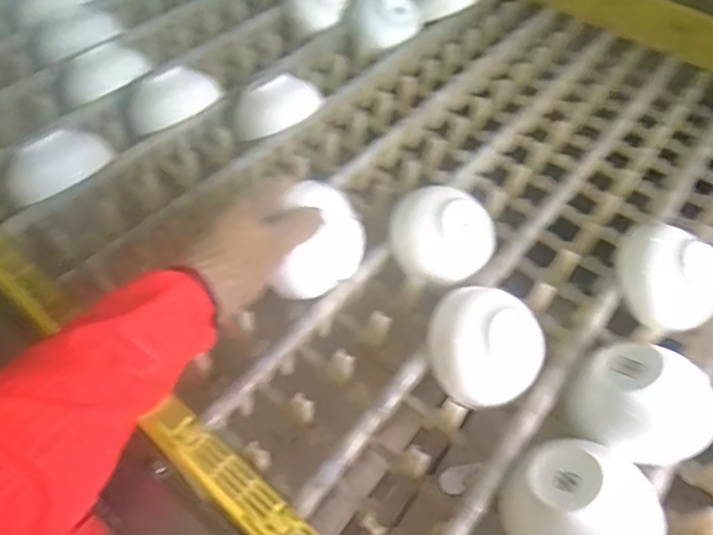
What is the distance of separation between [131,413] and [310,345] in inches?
7.96

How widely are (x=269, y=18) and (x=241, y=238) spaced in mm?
568

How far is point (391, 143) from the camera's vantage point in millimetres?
671

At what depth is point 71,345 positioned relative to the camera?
1.065 ft

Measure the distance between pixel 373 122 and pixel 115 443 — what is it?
53.5 centimetres

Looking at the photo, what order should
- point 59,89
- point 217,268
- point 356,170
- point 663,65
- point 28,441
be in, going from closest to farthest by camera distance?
1. point 28,441
2. point 217,268
3. point 356,170
4. point 59,89
5. point 663,65

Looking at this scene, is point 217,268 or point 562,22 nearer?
point 217,268

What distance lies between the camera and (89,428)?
0.311 metres

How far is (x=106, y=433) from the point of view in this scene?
32.4 cm

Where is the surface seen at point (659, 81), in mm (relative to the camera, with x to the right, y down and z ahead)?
(436, -268, 777)

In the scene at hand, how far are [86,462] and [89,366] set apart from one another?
5.5 centimetres

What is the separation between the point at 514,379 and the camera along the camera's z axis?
470 mm

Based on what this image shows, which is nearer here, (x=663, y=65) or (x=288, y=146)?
(x=288, y=146)

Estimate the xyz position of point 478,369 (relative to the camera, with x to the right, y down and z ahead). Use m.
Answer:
(0.104, 0.087, 0.461)

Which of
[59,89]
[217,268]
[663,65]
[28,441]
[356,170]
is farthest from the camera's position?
[663,65]

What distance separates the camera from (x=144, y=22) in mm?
810

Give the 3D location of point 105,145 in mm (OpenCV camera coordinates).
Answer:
(-285, -139, 613)

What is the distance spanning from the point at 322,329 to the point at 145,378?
20.5 cm

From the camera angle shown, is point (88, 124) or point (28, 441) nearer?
point (28, 441)

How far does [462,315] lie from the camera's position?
1.552 ft

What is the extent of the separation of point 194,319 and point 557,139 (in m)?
0.536

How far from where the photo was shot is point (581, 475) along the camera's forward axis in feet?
1.319

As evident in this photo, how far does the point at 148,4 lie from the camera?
834 millimetres
